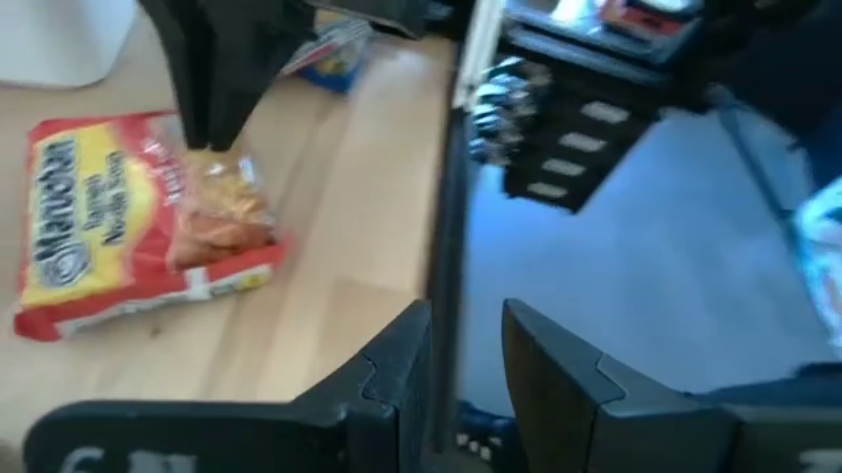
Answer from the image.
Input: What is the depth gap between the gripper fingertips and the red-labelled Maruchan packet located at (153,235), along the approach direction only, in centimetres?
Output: 9.4
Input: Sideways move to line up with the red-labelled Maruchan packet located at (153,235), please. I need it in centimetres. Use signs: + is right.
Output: -14.0
